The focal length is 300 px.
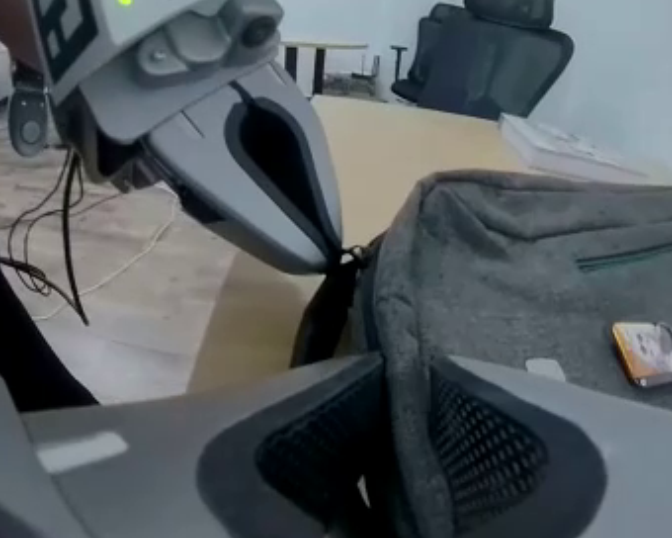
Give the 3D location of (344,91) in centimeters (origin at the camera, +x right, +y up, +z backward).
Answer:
(2.4, 145.0, -221.9)

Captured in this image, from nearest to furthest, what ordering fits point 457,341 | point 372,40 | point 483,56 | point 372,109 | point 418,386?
point 418,386
point 457,341
point 372,109
point 483,56
point 372,40

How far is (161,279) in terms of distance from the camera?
1185 mm

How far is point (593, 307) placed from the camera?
0.446 feet

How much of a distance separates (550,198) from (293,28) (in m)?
2.722

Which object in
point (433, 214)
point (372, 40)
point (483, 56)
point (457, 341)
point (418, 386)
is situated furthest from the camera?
point (372, 40)

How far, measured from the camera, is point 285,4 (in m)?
1.897

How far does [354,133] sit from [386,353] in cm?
37.4

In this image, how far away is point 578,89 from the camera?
804 mm

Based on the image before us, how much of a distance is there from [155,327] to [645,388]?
124.3 centimetres

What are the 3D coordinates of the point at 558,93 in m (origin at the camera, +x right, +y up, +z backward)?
(0.955, 0.745, -0.924)

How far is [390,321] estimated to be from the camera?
124mm

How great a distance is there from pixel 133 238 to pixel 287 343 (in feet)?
4.780

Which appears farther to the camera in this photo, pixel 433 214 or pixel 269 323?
pixel 269 323

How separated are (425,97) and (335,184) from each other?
3.375 feet

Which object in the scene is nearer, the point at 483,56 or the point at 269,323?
the point at 269,323

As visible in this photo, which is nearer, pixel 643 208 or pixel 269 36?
pixel 269 36

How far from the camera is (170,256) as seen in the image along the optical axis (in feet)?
4.176

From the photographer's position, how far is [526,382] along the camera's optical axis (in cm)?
7.9

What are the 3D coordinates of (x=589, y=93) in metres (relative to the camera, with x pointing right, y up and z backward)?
(0.953, 0.643, -0.748)

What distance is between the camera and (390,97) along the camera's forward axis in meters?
2.281

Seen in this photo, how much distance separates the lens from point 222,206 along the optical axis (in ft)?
0.408

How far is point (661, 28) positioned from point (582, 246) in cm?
106.7
